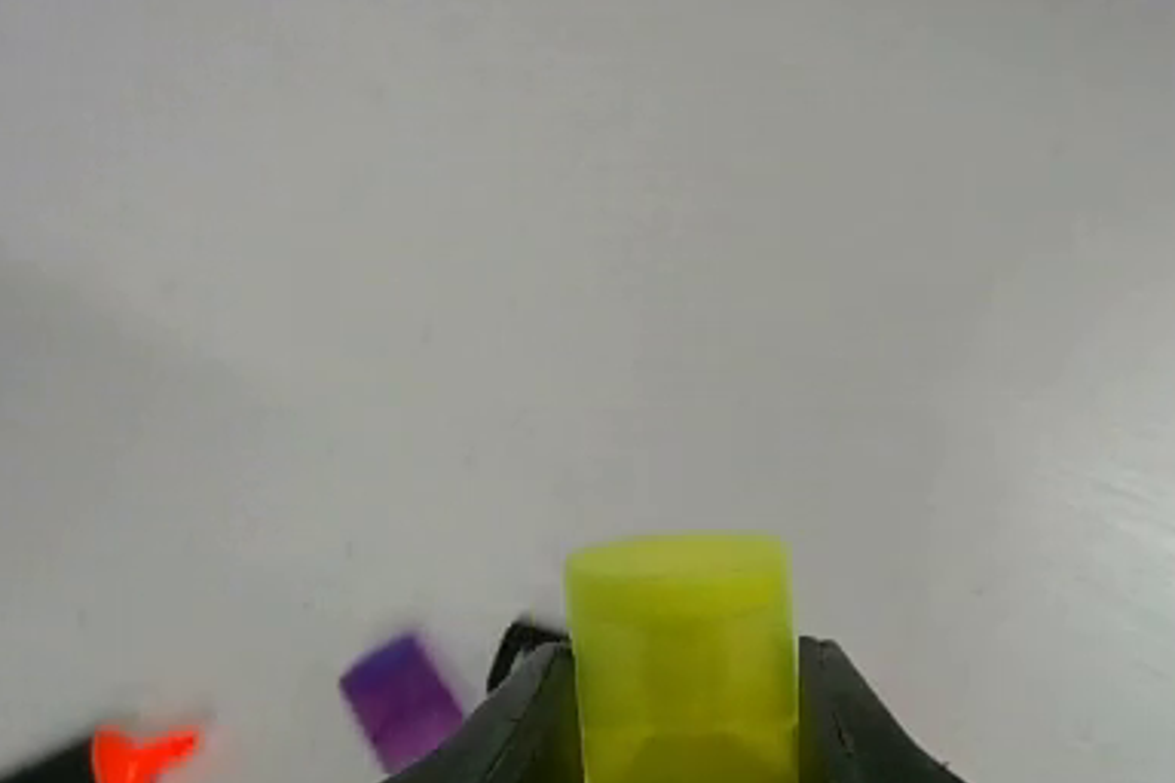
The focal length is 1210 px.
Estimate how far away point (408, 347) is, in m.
0.352
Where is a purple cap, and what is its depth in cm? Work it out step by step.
Pixel: (402, 701)
Opposite edges: (362, 724), (442, 679)
Span in the image = sqrt((442 - 362)^2 + (724 - 679)^2) = 92 px
Actual span: about 2.5 cm
Depth = focal length * actual span / span in the image = 1210 * 2.5 / 92 = 32.9 cm
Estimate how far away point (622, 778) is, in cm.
13.4
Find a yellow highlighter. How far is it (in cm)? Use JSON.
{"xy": [680, 619], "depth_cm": 13.0}
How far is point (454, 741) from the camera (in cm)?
11.0
